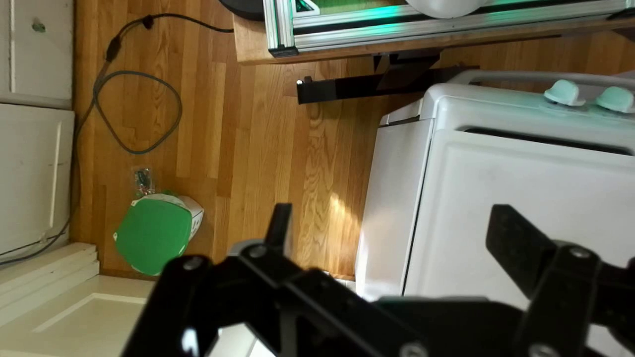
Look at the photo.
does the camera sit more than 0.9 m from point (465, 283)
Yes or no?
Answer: no
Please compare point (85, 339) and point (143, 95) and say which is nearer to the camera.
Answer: point (85, 339)
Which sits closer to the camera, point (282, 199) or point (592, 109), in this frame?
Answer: point (592, 109)
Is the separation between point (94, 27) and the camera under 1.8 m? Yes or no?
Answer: yes
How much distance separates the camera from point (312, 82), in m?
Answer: 1.25 m
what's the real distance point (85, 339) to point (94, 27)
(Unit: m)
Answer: 1.07 m
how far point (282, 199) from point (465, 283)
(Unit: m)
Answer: 0.99 m
